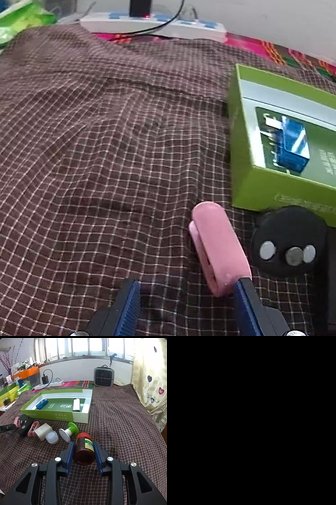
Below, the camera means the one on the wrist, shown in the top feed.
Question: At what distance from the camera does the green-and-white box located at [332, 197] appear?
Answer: It's 13.9 cm away.

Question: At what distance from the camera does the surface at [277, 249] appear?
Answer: It's 12.8 cm away.

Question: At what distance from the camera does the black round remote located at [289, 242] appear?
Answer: It's 12.9 cm away.

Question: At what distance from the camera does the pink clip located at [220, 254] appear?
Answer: It's 12.0 cm away.

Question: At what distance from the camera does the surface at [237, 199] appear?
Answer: It's 15.5 cm away.

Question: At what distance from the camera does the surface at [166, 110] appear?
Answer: It's 24.2 cm away.

